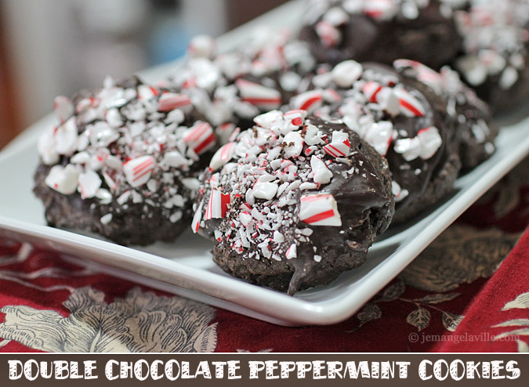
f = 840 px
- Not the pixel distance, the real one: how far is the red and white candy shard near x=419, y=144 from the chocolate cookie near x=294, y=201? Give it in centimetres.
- 5.5 centimeters
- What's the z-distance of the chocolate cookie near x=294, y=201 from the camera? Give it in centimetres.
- 23.1 centimeters
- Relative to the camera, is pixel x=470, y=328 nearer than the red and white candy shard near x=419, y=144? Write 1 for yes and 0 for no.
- 1
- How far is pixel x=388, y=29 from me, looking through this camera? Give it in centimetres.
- 32.5 centimeters
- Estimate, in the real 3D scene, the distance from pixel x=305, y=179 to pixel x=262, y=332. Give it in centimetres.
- 4.7 centimeters
